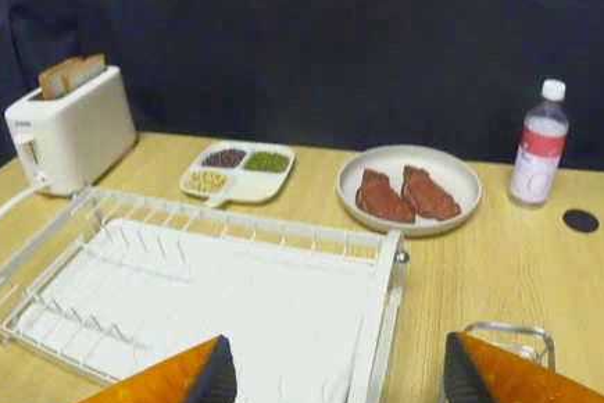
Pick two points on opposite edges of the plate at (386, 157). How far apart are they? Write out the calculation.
Real size ≈ 19.7 cm
Edge pixels: (338, 190), (481, 190)
Size in pixels = 481 − 338 = 143 px
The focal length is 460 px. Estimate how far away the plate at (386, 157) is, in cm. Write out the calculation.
Distance = focal length × real size ÷ size in pixels = 460 × 19.7 ÷ 143 = 63.4 cm
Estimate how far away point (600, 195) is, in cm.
59.2
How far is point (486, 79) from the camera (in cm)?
68.1
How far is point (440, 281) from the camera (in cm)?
46.5
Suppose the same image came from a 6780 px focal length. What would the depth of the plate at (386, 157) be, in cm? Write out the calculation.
Distance = focal length × real size ÷ size in pixels = 6780 × 19.7 ÷ 143 = 934.0 cm
